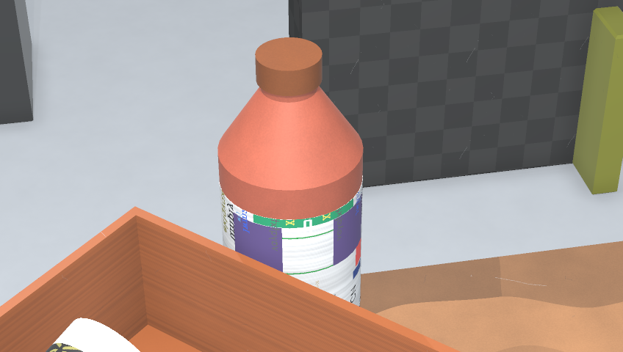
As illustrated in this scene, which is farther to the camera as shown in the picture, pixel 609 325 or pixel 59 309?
pixel 609 325

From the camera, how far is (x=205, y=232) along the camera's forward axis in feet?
6.743

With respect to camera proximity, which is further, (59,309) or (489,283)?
(489,283)

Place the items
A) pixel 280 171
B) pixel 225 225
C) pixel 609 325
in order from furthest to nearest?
pixel 609 325
pixel 225 225
pixel 280 171

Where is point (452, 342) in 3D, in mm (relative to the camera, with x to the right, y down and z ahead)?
(73, 86, 659)

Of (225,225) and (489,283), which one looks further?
(489,283)

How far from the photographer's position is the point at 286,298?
58.8cm

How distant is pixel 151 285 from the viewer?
647 mm

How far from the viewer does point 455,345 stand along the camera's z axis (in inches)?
25.86

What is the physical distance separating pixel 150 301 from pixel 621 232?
151.0cm

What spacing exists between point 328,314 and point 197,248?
7.6cm

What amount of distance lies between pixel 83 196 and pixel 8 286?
0.807ft

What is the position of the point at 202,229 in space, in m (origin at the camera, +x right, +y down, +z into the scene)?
(-0.176, 0.086, 2.062)

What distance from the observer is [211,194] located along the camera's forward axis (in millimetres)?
2138

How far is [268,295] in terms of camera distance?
0.595 m

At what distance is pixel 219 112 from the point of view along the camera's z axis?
2347mm

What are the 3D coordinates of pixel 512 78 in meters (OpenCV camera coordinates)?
(0.327, -0.159, 2.076)

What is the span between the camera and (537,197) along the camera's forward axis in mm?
2126

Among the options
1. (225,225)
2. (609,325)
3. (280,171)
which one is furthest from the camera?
(609,325)

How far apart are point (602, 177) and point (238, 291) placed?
159.0cm

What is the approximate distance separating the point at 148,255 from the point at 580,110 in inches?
62.99

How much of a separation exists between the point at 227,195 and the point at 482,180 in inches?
63.26

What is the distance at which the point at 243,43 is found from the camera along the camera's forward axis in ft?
8.386
